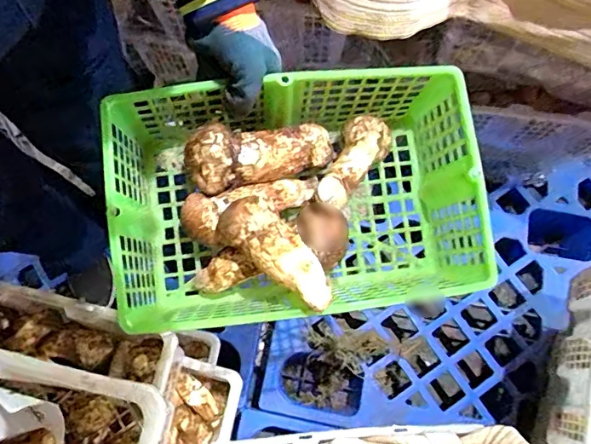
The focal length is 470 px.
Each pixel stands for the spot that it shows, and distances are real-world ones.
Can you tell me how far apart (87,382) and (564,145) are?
3.079 feet

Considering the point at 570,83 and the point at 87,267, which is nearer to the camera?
the point at 570,83

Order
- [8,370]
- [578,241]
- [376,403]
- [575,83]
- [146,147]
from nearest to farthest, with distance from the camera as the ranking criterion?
[8,370], [146,147], [575,83], [376,403], [578,241]

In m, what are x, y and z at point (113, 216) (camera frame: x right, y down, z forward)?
(-0.157, -0.004, 0.405)

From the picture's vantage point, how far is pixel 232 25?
1.253 feet

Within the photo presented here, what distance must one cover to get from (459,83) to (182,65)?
0.621 metres

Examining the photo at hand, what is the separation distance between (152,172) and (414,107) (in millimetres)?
301

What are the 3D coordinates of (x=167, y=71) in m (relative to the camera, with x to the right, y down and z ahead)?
(-0.256, -0.300, 0.941)

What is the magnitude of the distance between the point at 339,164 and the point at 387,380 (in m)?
0.685

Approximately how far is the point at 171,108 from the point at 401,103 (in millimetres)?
241

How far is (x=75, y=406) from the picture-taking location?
457mm

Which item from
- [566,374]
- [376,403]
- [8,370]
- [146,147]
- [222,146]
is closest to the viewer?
[8,370]

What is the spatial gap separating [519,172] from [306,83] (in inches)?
34.88

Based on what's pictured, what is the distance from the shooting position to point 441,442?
779mm

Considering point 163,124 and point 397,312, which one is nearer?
point 163,124

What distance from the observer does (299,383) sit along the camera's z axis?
1081 millimetres

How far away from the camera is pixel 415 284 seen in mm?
523

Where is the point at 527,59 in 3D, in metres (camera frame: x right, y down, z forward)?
(0.345, -0.242, 0.717)

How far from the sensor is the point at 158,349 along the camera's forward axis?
53.7 centimetres

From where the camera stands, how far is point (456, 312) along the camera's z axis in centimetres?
103.4

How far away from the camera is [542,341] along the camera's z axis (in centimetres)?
101.8

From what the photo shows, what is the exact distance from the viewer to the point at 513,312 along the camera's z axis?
40.48 inches

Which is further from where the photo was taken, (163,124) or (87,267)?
(87,267)
